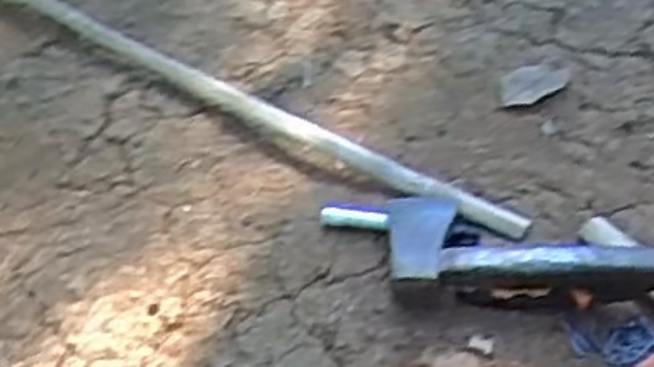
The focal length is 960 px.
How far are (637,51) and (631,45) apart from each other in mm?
14

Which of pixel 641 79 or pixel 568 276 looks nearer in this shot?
pixel 568 276

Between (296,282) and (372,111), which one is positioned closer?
(296,282)

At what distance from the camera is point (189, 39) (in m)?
1.13

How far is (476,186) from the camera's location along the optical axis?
93.4 cm

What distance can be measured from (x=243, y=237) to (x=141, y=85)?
268mm

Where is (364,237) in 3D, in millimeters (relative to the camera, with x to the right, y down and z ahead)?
(34, 49, 882)

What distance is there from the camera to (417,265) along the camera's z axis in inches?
31.56

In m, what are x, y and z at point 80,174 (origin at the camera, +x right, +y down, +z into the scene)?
(-0.252, -0.010, 0.970)

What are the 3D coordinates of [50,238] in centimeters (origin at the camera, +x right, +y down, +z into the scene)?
(-26.7, 5.3, 91.2)

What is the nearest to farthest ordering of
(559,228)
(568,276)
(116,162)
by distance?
1. (568,276)
2. (559,228)
3. (116,162)

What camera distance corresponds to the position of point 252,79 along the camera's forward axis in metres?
1.07

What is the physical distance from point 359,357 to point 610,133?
0.38m

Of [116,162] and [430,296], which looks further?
[116,162]

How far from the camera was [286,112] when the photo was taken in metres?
1.02

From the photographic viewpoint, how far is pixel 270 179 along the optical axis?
95.4 cm

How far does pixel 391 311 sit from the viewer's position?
0.82 metres

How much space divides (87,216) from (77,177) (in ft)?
0.18

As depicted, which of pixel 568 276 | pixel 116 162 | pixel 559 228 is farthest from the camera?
pixel 116 162

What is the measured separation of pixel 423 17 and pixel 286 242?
376mm

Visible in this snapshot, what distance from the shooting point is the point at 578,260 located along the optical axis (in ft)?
2.62

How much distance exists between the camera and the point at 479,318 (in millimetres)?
808

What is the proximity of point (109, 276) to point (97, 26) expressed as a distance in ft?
1.32
